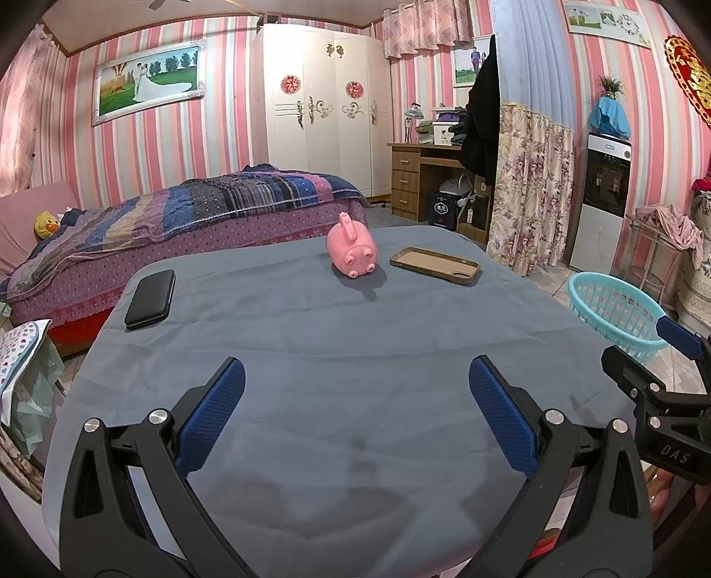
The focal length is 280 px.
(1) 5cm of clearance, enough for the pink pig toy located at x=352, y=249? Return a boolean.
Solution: False
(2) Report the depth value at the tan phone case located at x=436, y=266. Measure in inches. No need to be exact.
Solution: Approx. 18in
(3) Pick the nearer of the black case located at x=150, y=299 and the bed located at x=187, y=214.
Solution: The black case
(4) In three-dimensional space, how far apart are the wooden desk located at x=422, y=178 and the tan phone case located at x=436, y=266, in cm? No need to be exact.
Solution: Approx. 213cm
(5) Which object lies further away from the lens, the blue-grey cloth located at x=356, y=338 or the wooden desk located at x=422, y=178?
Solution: The wooden desk
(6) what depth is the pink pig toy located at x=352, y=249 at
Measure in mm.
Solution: Approx. 409mm
